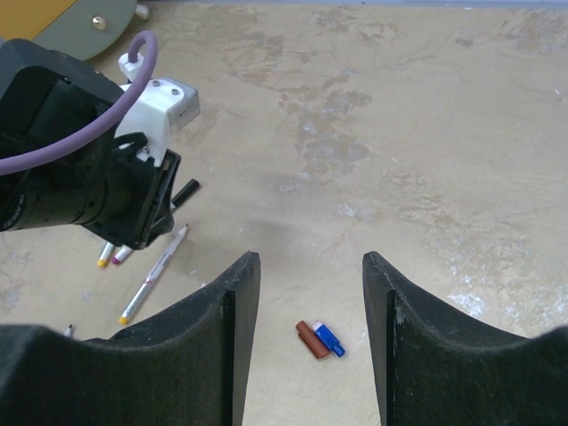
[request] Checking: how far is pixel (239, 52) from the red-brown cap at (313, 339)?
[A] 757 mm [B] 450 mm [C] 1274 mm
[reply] B
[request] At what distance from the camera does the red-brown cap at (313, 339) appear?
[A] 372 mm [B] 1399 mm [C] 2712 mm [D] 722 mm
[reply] A
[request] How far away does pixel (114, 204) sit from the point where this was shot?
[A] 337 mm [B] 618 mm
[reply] A
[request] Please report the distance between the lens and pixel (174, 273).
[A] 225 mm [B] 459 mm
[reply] B
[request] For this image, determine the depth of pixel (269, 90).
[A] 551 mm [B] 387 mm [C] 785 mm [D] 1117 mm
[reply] A
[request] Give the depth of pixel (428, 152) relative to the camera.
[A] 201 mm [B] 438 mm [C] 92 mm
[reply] B
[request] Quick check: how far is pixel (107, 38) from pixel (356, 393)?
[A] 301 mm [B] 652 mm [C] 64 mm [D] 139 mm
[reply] B
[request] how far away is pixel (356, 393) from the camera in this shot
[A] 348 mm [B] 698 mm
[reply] A
